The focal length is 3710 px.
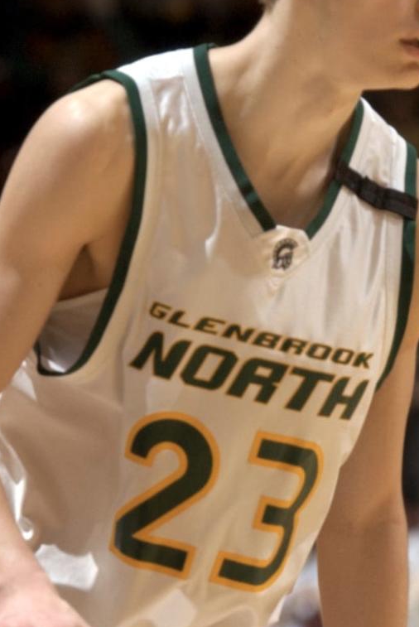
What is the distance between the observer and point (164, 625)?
5337mm

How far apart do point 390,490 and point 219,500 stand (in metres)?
0.55

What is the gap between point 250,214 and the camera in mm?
5371

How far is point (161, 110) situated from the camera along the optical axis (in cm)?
529

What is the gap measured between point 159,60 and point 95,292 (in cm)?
37

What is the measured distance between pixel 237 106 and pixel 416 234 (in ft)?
1.27

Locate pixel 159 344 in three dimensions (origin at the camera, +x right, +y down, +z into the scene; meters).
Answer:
(-0.07, 0.04, 5.29)

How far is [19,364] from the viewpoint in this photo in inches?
200

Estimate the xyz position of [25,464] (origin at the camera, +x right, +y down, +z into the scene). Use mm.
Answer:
(-269, 220, 5428)

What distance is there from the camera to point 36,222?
16.3ft

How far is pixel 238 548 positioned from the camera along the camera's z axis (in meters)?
5.38

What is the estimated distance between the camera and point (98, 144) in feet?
16.7

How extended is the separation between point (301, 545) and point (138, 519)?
1.11 ft

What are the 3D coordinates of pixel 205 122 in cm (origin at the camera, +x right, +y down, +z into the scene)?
(-1, -27, 537)

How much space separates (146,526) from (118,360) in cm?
24

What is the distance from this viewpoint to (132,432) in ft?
17.4

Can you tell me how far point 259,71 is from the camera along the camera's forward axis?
5.40 meters

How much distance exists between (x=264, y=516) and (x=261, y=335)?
0.27 m
